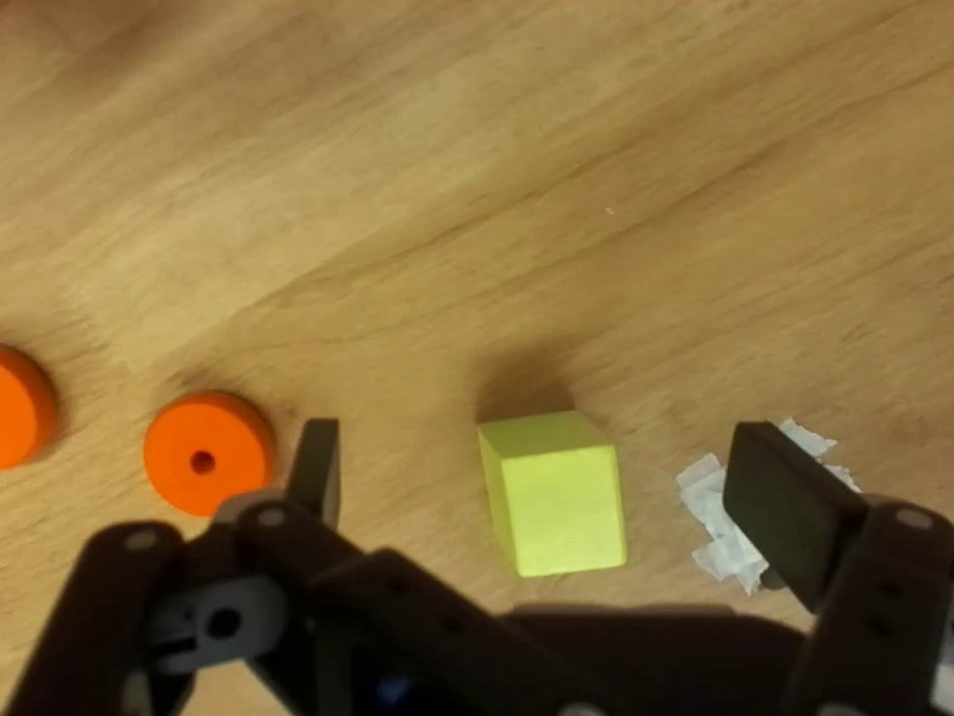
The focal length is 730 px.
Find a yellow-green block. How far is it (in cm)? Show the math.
Position in the image: (550, 463)
Opposite edges: (543, 414), (564, 572)
Apparent size = sqrt((564 - 543)**2 + (572 - 414)**2) = 159 px
Physical size ~ 4.1 cm
Depth = focal length * physical size / apparent size = 730 * 4.1 / 159 = 18.8 cm
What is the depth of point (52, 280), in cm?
20.6
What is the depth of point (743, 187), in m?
0.186
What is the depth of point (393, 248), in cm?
19.7
